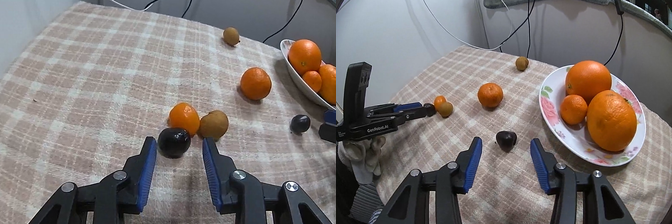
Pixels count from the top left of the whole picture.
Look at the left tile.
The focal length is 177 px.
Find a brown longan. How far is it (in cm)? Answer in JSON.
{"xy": [213, 123], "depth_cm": 14.6}
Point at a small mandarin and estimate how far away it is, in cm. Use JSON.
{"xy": [185, 118], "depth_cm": 14.5}
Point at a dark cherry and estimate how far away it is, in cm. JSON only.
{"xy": [174, 142], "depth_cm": 12.7}
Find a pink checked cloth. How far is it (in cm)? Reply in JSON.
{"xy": [82, 77], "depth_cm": 16.3}
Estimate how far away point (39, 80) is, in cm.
14.4
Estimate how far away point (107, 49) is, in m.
0.20
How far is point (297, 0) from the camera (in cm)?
36.1
